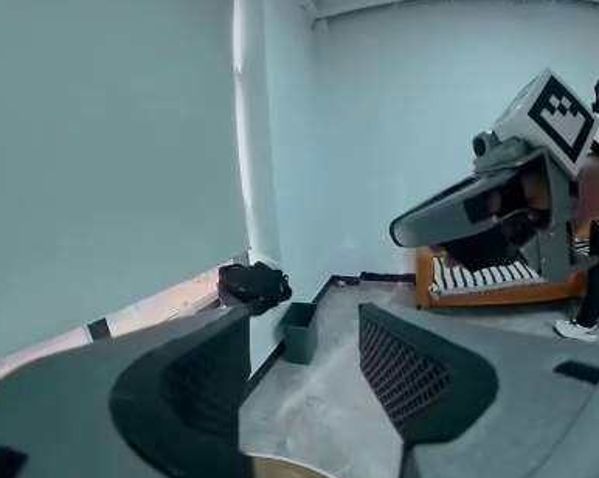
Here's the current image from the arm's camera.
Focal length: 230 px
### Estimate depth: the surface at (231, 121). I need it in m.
1.206

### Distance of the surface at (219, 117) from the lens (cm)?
111.4

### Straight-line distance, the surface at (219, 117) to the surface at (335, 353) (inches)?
62.1

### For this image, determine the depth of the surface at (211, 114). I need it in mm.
1061

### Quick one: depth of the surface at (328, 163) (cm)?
212.5

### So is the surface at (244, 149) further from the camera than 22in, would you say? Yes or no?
Yes.

